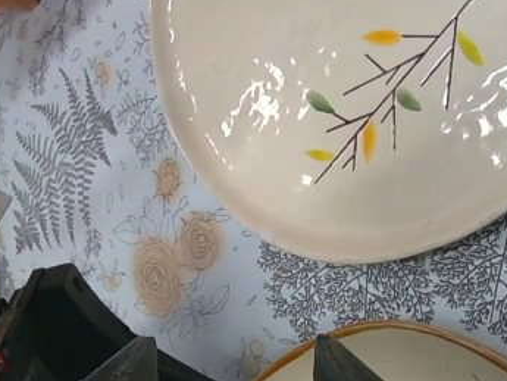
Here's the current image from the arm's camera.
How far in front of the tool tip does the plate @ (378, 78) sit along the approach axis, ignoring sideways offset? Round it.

About 11 cm, forward only.

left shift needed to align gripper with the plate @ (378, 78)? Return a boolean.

false

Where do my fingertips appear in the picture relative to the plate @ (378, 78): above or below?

The fingertips appear below the plate @ (378, 78) in the picture.

